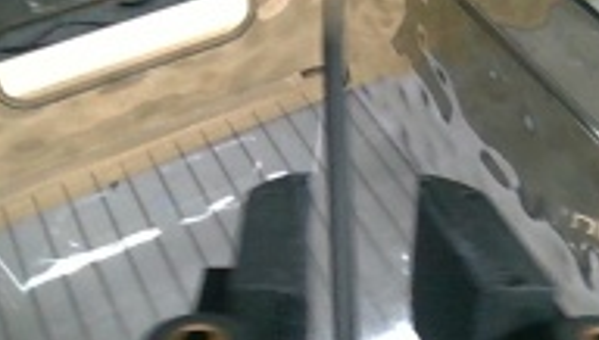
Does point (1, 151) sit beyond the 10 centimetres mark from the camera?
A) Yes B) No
A)
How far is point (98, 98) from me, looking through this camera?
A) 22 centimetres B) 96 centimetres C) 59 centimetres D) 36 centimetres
A)
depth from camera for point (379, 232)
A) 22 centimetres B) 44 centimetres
A)
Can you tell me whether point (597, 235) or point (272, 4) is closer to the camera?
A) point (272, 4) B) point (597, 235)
B)
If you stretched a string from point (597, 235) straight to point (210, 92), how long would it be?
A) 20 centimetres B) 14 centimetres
B)
